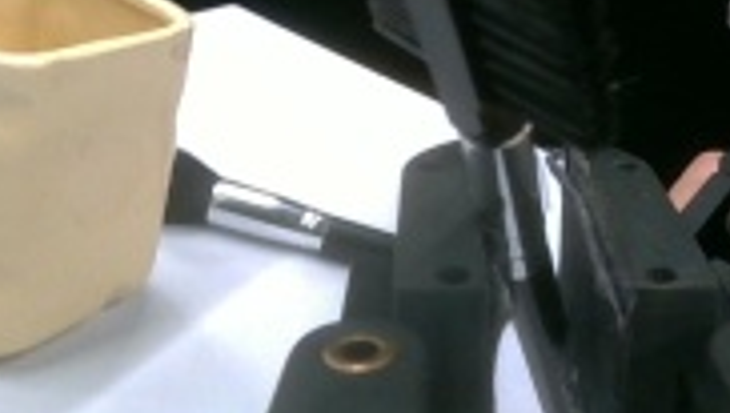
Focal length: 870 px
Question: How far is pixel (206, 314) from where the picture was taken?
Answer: 13.1 in

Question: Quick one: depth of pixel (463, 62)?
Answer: 3.1 in

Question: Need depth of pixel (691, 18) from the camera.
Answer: 39.3 in

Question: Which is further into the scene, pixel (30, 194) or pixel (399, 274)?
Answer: pixel (30, 194)

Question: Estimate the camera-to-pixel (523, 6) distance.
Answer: 2.8 in

